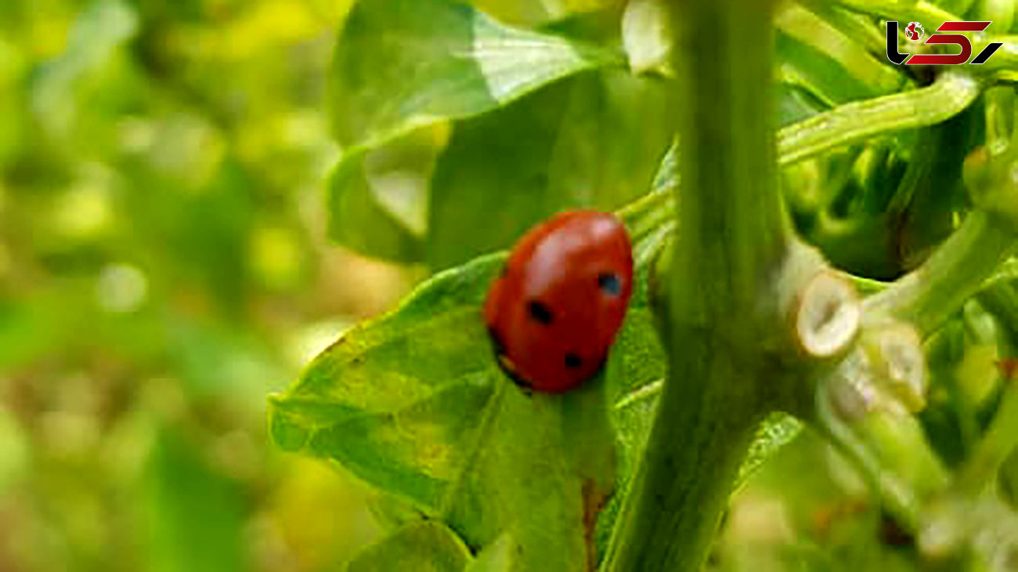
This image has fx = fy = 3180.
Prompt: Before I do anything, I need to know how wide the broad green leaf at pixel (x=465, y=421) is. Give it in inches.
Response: 0.5 inches.

